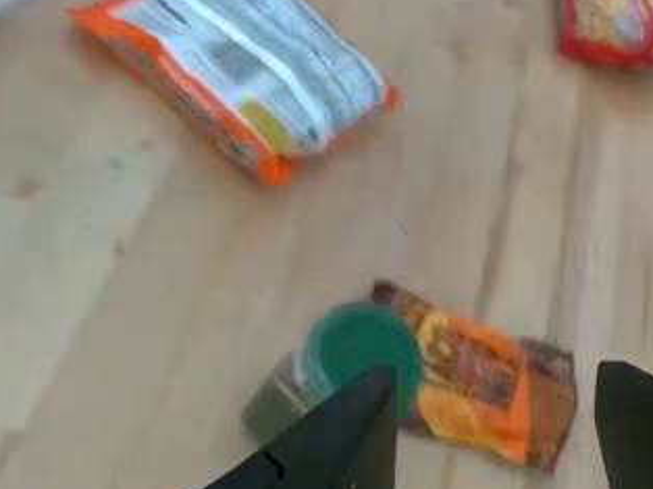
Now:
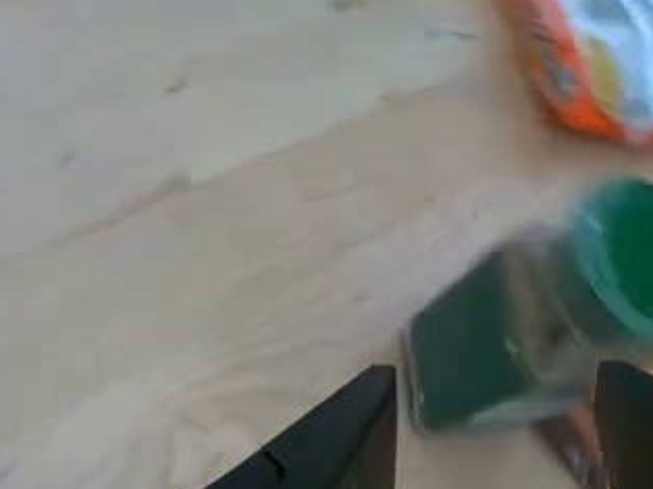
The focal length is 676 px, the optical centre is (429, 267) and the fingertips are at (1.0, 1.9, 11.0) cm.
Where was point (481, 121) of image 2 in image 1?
[201, 212]
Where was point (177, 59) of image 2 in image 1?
out of view
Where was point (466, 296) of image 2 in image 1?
[268, 403]
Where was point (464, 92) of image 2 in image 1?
[174, 195]
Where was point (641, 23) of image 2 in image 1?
[275, 63]
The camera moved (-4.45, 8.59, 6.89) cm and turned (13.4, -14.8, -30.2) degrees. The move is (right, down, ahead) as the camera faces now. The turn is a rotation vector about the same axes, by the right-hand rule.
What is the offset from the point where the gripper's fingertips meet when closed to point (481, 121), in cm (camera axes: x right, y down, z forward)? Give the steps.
Match in image 1: (201, 212)
Lens distortion: small
With the camera's turn undone = (201, 212) rotated by (-13.4, 14.8, 30.2) degrees = (393, 305)
Disparity in y = 305 - 121 = 184 px
Pixels from centre = 305 - 267 = 38 px
Depth = (focal length * move down - pixels from centre * move ahead) / disparity = (676 * 8.59 - 38 * 6.89) / 184 = (5806.84 - 261.82) / 184 = 5545.02 / 184 = 30.1 cm
Right of the camera = (x - centre x) * depth / focal length = (481 - 429) * 30.1 / 676 = 2.3 cm
Down from the camera = (y - centre y) * depth / focal length = (121 - 267) * 30.1 / 676 = -6.5 cm
From the fingertips = (right, down, depth) - fingertips = (2.3, -6.5, 30.1) - (1.0, 1.9, 11.0) = (1.3, -8.4, 19.1) cm
Between the fingers? no
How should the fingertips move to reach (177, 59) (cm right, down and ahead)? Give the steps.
Match in image 1: out of view, so can't triangulate
Depth by eye ≈ 24.9 cm
Right of the camera = (x - centre x) * depth / focal length = (177 - 429) * 24.9 / 676 = -9.3 cm
Down from the camera = (y - centre y) * depth / focal length = (59 - 267) * 24.9 / 676 = -7.7 cm
From the fingertips = (right, down, depth) - fingertips = (-9.3, -7.7, 24.9) - (1.0, 1.9, 11.0) = (-10.3, -9.6, 13.9) cm
Between the fingers? no
